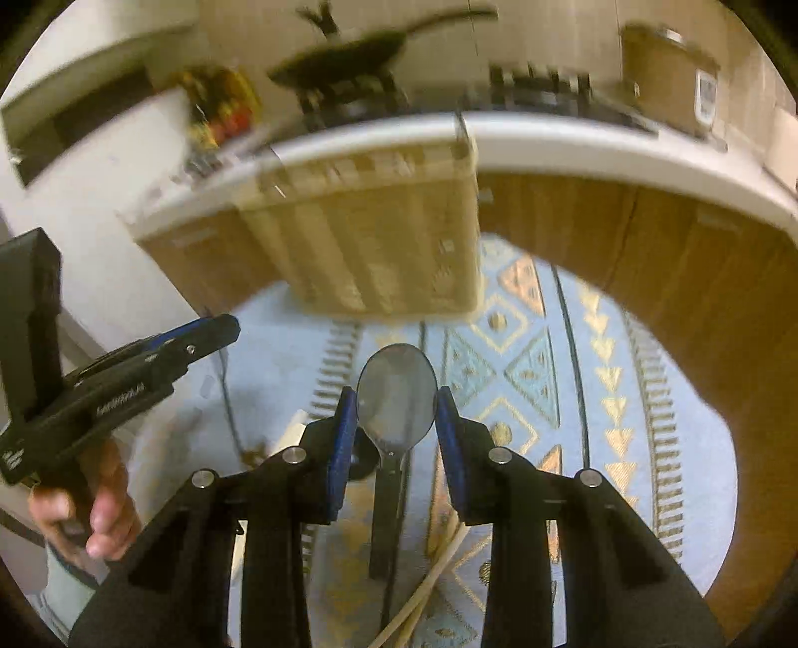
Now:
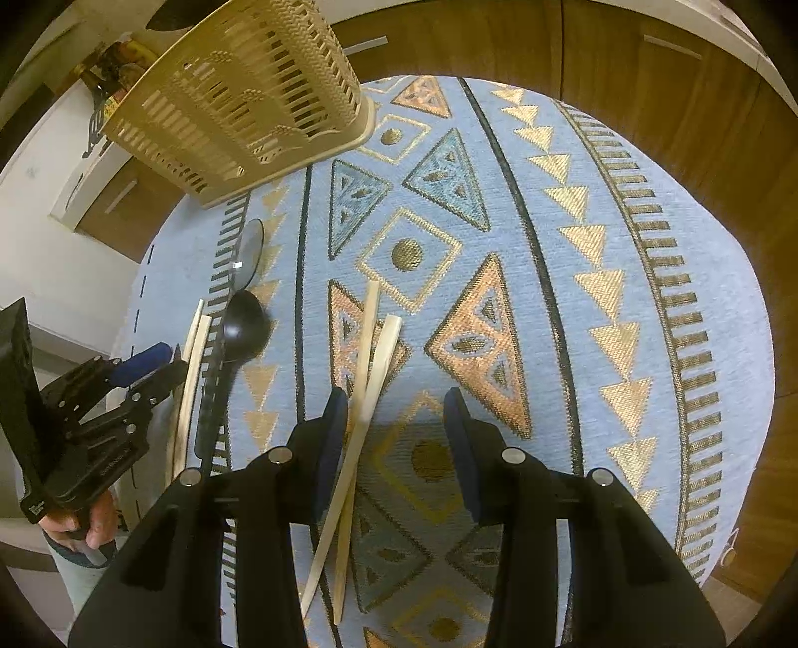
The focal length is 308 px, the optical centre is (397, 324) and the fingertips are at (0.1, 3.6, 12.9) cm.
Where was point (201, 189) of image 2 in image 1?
[313, 300]
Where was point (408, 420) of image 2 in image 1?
[481, 547]
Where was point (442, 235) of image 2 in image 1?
[527, 425]
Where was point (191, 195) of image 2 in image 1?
[294, 294]
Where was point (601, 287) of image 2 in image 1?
[620, 473]
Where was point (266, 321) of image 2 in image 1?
[374, 452]
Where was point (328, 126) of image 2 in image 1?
[453, 302]
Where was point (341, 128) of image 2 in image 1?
[462, 306]
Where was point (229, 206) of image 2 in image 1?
[334, 326]
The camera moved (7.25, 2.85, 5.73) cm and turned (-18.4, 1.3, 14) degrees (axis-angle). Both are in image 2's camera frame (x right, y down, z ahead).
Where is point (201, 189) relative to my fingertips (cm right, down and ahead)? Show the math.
Match in image 1: (313, 300)
Lens distortion: too large to triangulate
Depth ≈ 21.4 cm
Right of the camera ≈ -17.5 cm
Down from the camera ≈ -12.1 cm
From the fingertips = (right, down, depth) − fingertips = (-17.5, -12.1, 21.4) − (0.1, 3.6, 12.9) = (-17.6, -15.7, 8.5) cm
Between the fingers? no
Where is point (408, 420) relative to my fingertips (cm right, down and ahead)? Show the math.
Match in image 1: (481, 547)
Lens distortion: too large to triangulate
Depth ≈ 13.4 cm
Right of the camera = (x − centre x) × depth ÷ focal length = (408 − 397) × 13.4 ÷ 308 = 0.5 cm
Down from the camera = (y − centre y) × depth ÷ focal length = (420 − 324) × 13.4 ÷ 308 = 4.2 cm
From the fingertips = (right, down, depth) − fingertips = (0.5, 4.2, 13.4) − (0.1, 3.6, 12.9) = (0.4, 0.6, 0.5) cm
Between the fingers? yes
